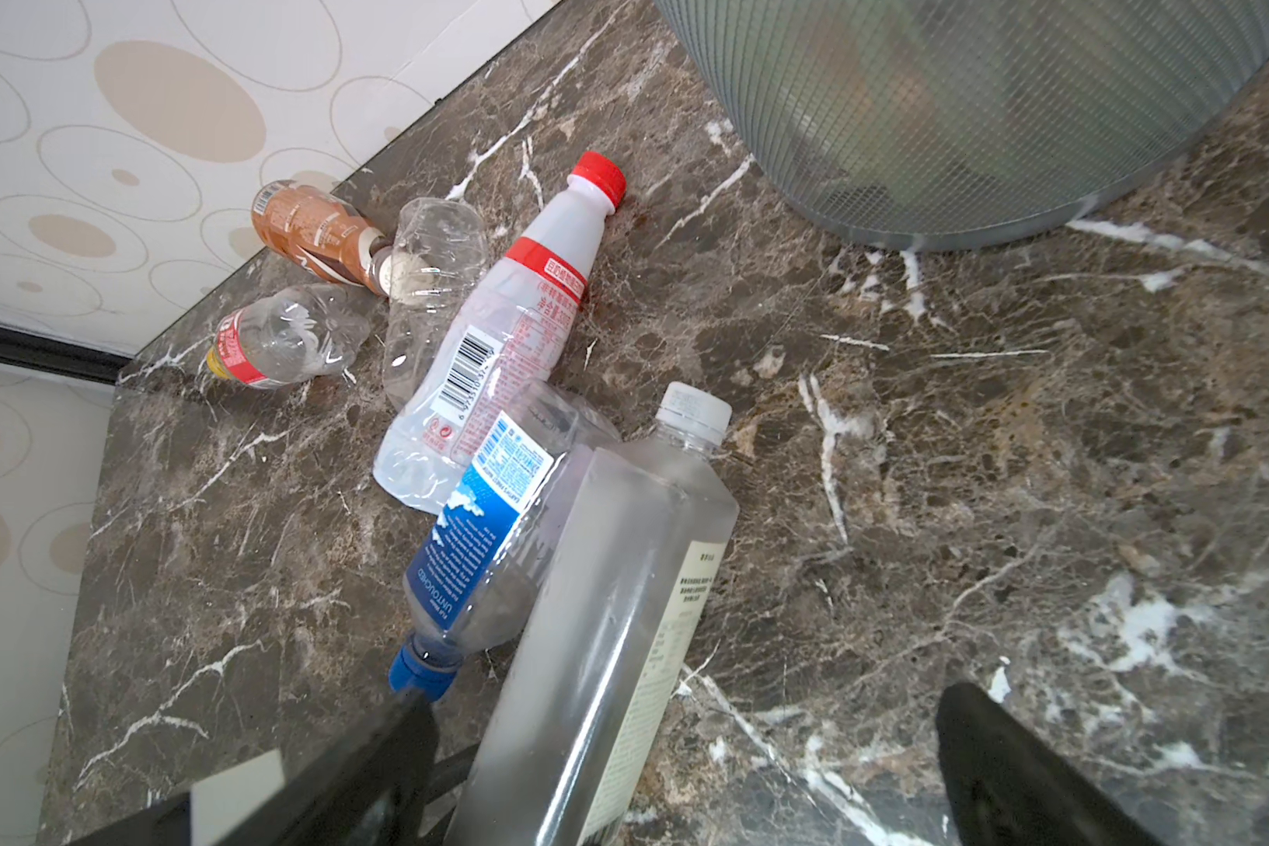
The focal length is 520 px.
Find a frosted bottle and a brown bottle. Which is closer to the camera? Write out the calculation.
Frosted bottle: pixel (590, 684), depth ≈ 17.3 cm
Brown bottle: pixel (305, 221), depth ≈ 37.6 cm
Depths: 17.3 < 37.6
Closer to the camera: frosted bottle
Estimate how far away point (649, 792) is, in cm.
23.1
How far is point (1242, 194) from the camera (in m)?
0.179
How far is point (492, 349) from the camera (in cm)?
26.3
